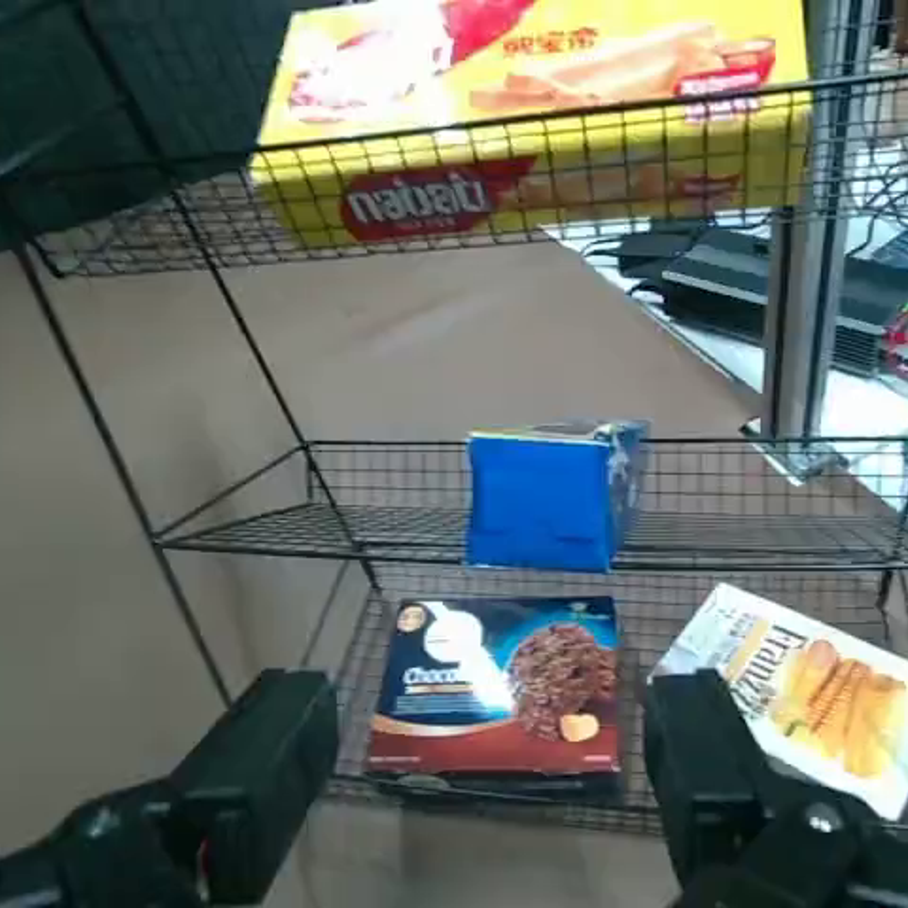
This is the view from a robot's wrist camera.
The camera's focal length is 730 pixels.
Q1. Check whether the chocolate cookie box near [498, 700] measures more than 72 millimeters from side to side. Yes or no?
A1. Yes.

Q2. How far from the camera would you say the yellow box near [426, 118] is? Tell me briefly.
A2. About 261 millimeters.

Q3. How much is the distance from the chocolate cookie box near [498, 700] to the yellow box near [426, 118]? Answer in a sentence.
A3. I'd say 337 millimeters.

